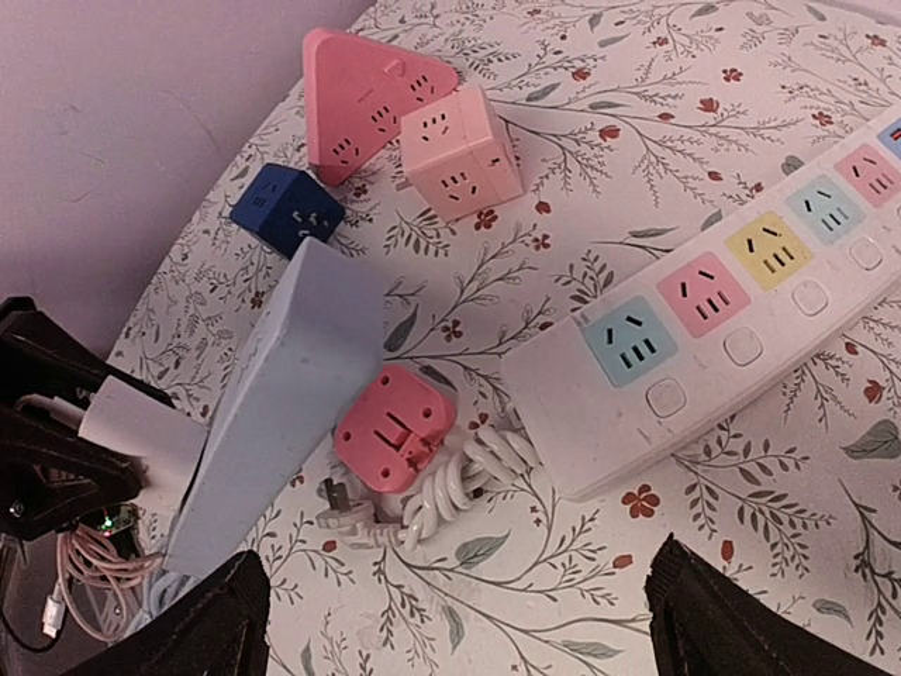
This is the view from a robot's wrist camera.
<question>distance from camera to the navy cube at (286, 209)? Answer in a sentence.</question>
<answer>In camera coordinates, the navy cube at (286, 209) has a depth of 33.2 centimeters.</answer>
<question>How far is it, along the gripper's heading, from the fingertips to the pink cube at (458, 155)? Answer in a sentence.</question>
<answer>Counting only the direction the gripper points, the pink cube at (458, 155) is ahead of the jaw tips by 22.2 centimeters.</answer>
<question>Where is the pink wedge-shaped block relative to my fingertips, in my own frame? Answer in a sentence.</question>
<answer>To touch the pink wedge-shaped block, the robot must shift its gripper 7.0 centimeters left, 11.5 centimeters up and 33.0 centimeters forward.</answer>
<question>What vertical offset, in the gripper frame, lies between the navy cube at (286, 209) and the gripper's approach axis? Answer in a sentence.</question>
<answer>According to the wrist camera, the navy cube at (286, 209) sits relative to the claw's center line at 3.0 centimeters up.</answer>
<question>Lateral shift needed to align the end effector with the navy cube at (286, 209)? Answer in a sentence.</question>
<answer>The arm's lateral step to align the jaws with the navy cube at (286, 209) is 12.3 centimeters left.</answer>
<question>For pointing straight at the pink cube at (458, 155), is the needed shift up or down in the camera frame? Answer in a sentence.</question>
<answer>In the camera picture, the jaws need to travel toward the pink cube at (458, 155) by going up.</answer>
